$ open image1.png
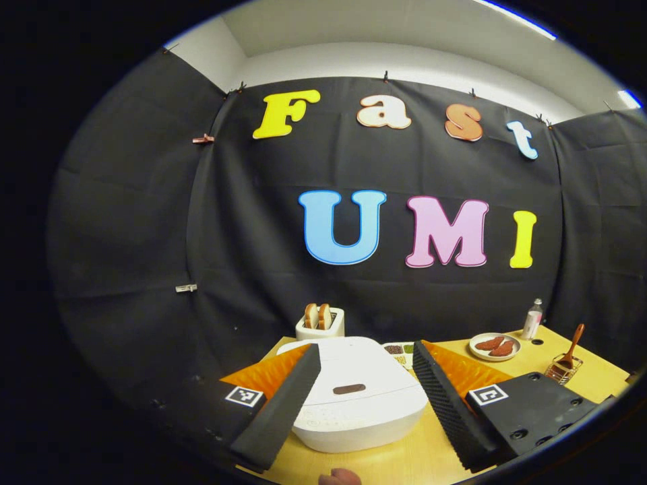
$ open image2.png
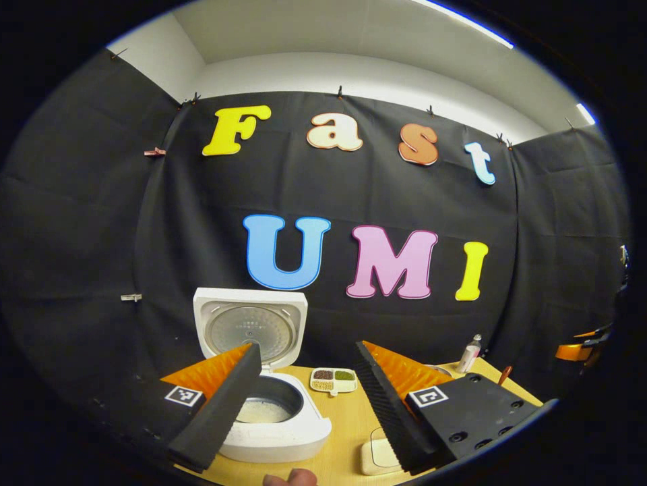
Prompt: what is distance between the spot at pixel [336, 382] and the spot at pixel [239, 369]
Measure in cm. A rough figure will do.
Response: 67

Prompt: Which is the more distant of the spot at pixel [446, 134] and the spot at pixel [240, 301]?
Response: spot at pixel [446, 134]

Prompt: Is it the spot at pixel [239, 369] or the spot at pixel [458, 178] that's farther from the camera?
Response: spot at pixel [458, 178]

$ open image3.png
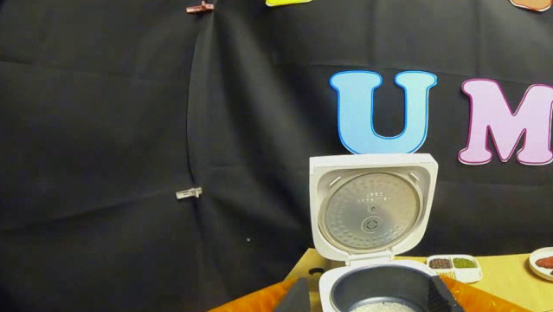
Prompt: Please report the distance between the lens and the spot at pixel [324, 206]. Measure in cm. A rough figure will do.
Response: 49

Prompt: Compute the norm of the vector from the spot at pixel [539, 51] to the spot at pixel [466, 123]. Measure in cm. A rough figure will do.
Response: 41

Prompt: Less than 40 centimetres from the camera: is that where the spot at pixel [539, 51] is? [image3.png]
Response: No.

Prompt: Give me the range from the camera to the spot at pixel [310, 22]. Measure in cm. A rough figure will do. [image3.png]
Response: 81

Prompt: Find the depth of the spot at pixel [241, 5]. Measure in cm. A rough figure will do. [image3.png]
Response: 89

